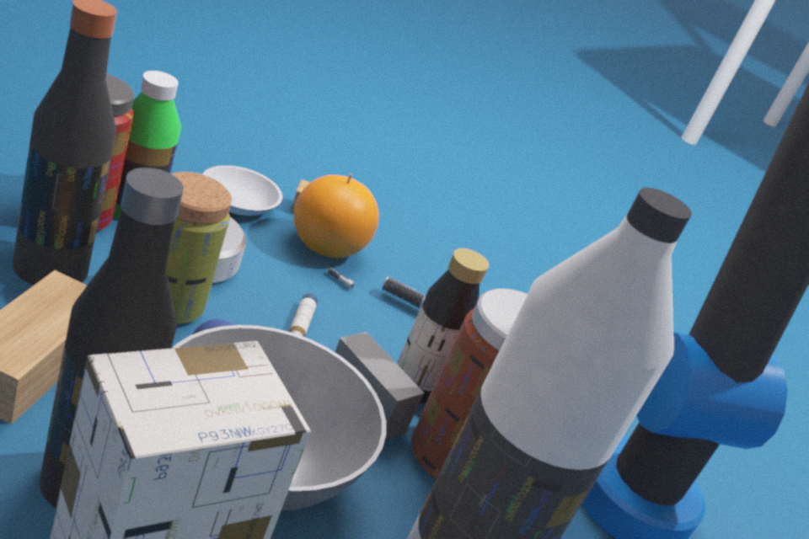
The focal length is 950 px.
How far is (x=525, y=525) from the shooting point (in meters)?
0.568

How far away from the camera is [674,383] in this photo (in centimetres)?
68.6

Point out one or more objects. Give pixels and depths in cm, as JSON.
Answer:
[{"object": "block", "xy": [34, 342], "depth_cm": 65.1}, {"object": "bottle", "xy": [564, 385], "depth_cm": 51.6}]

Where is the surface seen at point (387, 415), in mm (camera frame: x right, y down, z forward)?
(-13, 113, 734)

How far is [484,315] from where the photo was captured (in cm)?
66.9

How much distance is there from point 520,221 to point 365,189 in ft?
0.972

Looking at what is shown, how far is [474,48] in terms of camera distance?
1.689 metres

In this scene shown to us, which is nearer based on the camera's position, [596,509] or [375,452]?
[375,452]

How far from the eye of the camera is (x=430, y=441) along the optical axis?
0.719 m

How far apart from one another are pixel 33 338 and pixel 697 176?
1147 millimetres

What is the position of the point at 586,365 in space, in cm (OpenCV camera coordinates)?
(9.8, 5.2, 50.7)

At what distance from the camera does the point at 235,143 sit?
1.082 m

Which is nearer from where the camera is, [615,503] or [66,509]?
[66,509]

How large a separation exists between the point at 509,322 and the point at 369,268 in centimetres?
30.6

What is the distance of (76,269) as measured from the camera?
768mm

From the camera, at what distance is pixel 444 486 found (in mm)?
599

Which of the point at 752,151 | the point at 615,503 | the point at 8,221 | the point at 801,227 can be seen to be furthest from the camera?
the point at 752,151

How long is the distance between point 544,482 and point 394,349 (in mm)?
322
